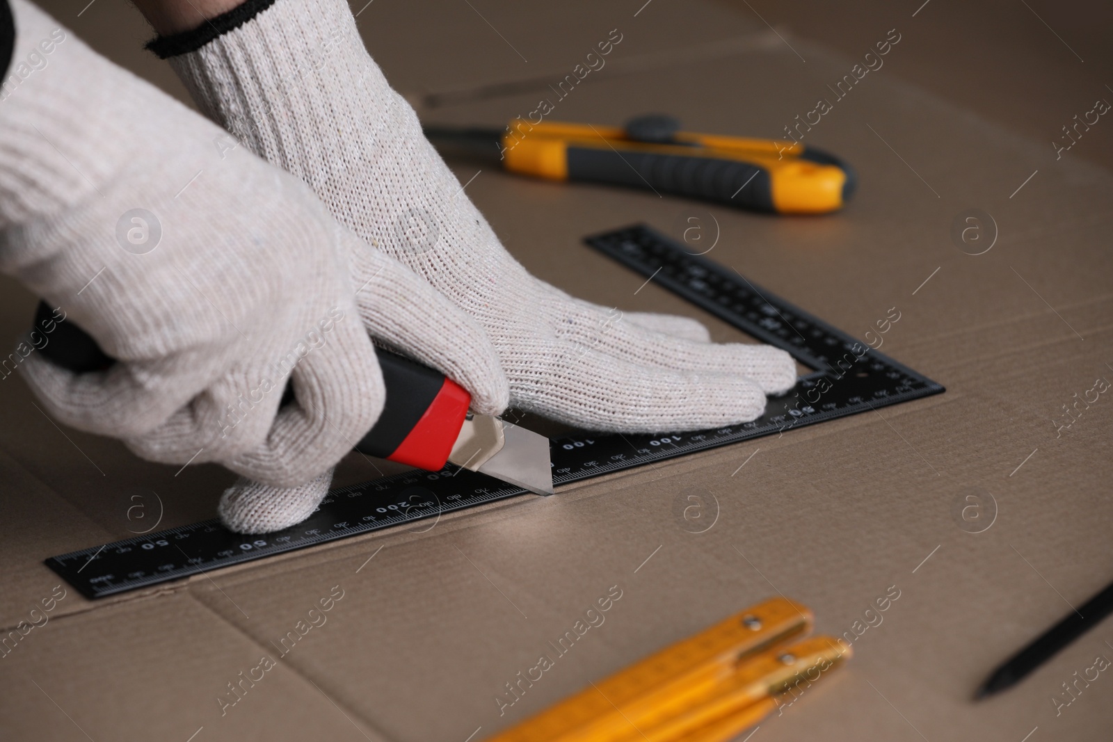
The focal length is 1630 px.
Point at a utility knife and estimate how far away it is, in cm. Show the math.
Pixel: (404, 417)
Edge pixels: (35, 319), (547, 453)
Apparent size = √((547 − 35)² + (453 − 319)²) = 529 px
Physical size ≈ 15.9 cm
Depth = focal length × physical size / apparent size = 1630 × 15.9 / 529 = 49.0 cm
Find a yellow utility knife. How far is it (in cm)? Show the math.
Pixel: (666, 161)
Edge pixels: (426, 135), (856, 181)
Apparent size = √((856 − 426)² + (181 − 135)²) = 432 px
Physical size ≈ 19.4 cm
Depth = focal length × physical size / apparent size = 1630 × 19.4 / 432 = 73.2 cm
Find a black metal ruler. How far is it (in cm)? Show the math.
Pixel: (573, 453)
Edge pixels: (79, 586), (854, 339)
Apparent size = √((854 − 79)² + (586 − 339)²) = 813 px
Physical size ≈ 27.0 cm
Depth = focal length × physical size / apparent size = 1630 × 27.0 / 813 = 54.1 cm
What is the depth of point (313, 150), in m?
0.504
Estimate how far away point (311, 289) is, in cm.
44.7
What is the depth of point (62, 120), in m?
0.407
